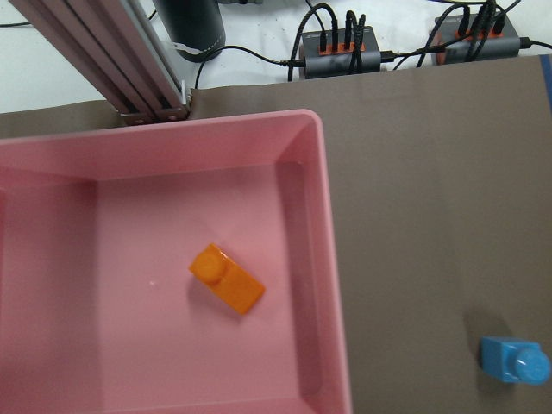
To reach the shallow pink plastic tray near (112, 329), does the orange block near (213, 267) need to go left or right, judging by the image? Left
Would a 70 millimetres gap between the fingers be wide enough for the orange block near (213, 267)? Yes
